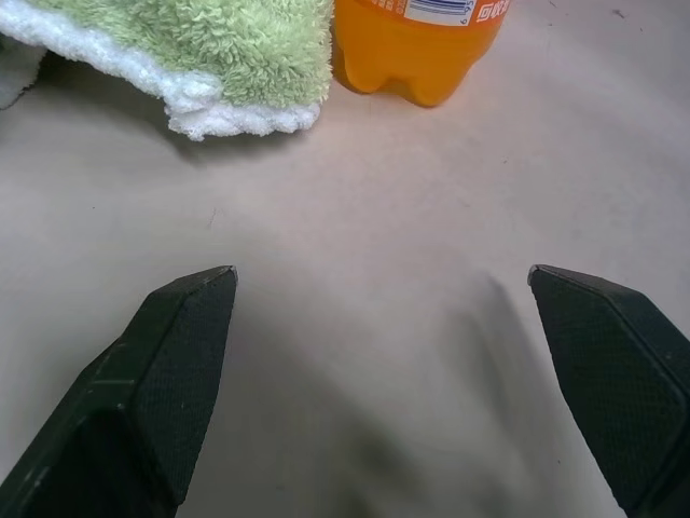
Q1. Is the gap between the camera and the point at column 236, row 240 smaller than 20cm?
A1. Yes.

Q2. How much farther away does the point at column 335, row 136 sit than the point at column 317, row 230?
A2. About 2.2cm.

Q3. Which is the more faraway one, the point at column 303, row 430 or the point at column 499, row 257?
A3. The point at column 499, row 257.

